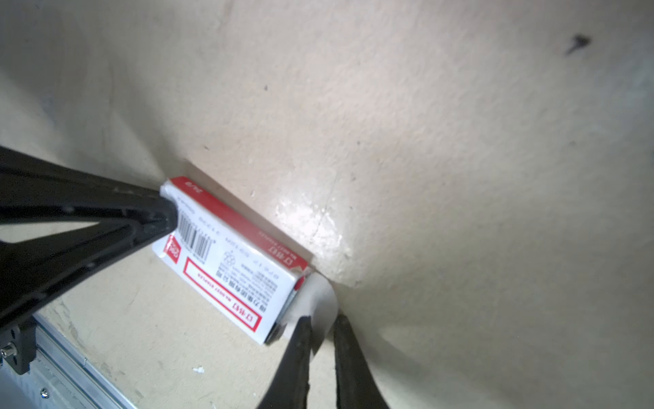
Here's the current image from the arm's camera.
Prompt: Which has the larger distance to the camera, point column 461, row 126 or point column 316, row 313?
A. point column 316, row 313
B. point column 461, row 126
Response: A. point column 316, row 313

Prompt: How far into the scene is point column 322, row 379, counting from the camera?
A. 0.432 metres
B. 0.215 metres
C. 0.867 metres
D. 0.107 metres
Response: D. 0.107 metres

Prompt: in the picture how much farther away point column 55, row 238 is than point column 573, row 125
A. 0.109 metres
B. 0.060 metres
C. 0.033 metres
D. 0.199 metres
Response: C. 0.033 metres

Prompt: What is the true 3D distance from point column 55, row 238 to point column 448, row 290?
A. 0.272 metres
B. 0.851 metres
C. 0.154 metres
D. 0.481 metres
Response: C. 0.154 metres

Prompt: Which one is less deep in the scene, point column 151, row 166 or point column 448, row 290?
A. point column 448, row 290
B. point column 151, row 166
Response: A. point column 448, row 290

